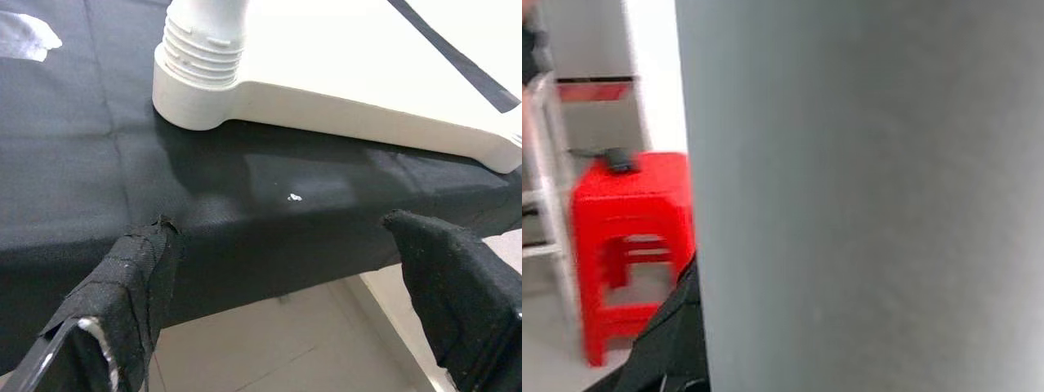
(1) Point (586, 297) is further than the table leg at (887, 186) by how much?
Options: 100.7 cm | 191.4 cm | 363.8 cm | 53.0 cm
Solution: 100.7 cm
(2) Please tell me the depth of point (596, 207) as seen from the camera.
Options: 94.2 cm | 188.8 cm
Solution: 94.2 cm
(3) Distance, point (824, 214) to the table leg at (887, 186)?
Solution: 0.6 cm
